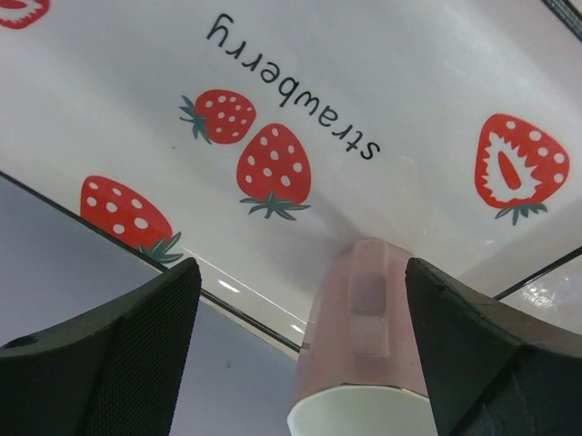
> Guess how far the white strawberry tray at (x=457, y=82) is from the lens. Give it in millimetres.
187
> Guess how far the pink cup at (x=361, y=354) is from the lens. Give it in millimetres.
168
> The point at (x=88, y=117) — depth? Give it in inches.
9.3
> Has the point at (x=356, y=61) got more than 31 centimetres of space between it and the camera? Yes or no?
no
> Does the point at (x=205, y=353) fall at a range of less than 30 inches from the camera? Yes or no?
yes
